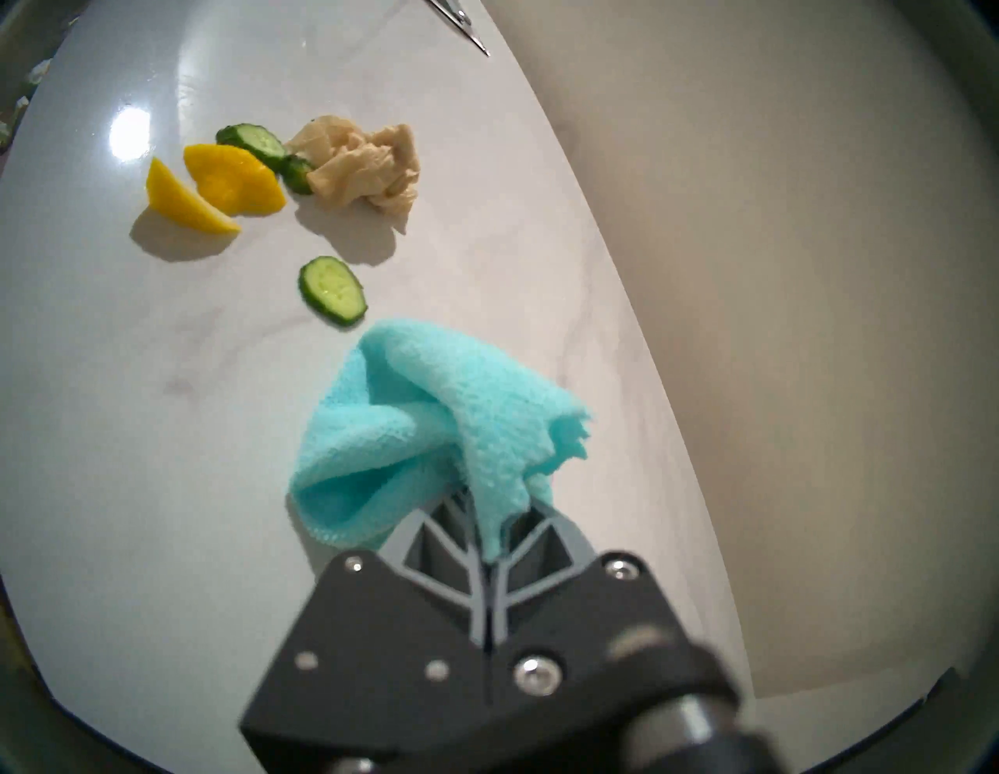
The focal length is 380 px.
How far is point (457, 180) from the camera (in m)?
0.297
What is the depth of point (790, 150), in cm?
68.8
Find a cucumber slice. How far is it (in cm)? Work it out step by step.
Pixel: (333, 292)
Endpoints: (310, 260), (356, 324)
Apparent size = sqrt((356 - 310)^2 + (324 - 260)^2) = 79 px
Actual size: about 3.1 cm
Distance from the camera = focal length * actual size / apparent size = 380 * 3.1 / 79 = 14.9 cm
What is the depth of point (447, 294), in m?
0.229
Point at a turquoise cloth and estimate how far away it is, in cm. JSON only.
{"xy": [432, 420], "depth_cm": 10.6}
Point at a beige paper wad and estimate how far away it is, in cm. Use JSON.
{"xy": [368, 167], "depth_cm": 16.1}
